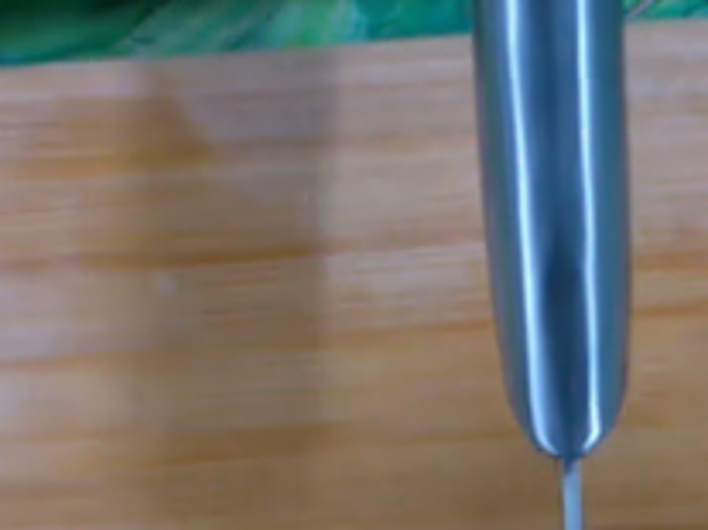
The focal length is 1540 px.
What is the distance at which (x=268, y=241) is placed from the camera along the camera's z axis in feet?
1.001

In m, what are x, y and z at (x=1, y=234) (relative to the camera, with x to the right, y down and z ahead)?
(-0.067, -0.006, 0.315)

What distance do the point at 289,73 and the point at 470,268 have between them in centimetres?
5.2

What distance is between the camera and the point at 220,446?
306mm

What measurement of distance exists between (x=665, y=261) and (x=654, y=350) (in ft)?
0.056

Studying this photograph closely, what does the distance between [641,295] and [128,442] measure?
10.3cm

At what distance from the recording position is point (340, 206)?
0.302 metres

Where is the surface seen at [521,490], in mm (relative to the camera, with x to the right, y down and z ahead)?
(32, 43, 295)

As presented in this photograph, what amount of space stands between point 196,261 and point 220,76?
3.6cm

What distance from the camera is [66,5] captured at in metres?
0.320

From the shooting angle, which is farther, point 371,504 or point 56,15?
point 56,15

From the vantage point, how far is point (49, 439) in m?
0.312

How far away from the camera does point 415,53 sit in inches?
11.82

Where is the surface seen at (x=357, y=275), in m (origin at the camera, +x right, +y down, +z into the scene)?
(0.001, 0.002, 0.302)

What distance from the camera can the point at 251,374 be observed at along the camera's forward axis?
30.5 centimetres

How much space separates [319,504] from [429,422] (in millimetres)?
26

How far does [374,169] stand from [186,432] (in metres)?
0.063

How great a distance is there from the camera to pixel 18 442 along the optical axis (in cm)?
31.4

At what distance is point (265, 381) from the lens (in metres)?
0.305
